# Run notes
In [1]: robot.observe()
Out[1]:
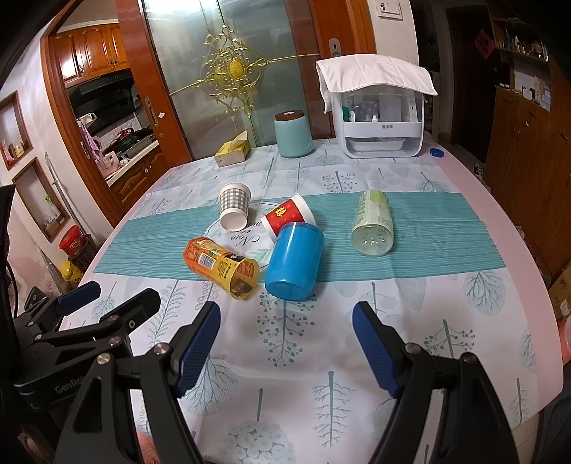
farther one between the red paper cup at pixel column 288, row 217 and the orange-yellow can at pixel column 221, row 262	red paper cup
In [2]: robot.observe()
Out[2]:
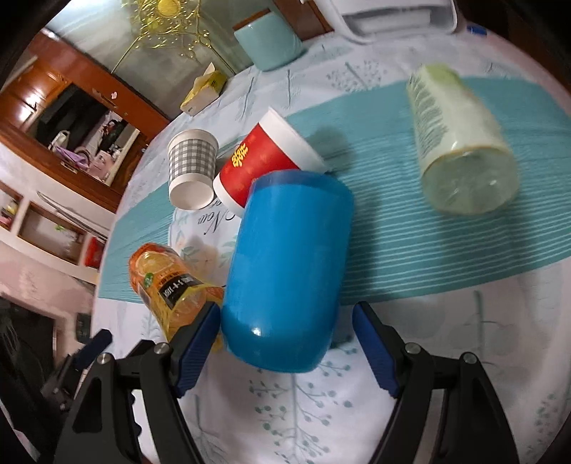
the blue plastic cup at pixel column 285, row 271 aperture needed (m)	0.060
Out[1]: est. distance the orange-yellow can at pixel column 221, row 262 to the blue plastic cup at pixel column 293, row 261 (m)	0.100
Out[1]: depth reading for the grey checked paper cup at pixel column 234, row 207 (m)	0.402
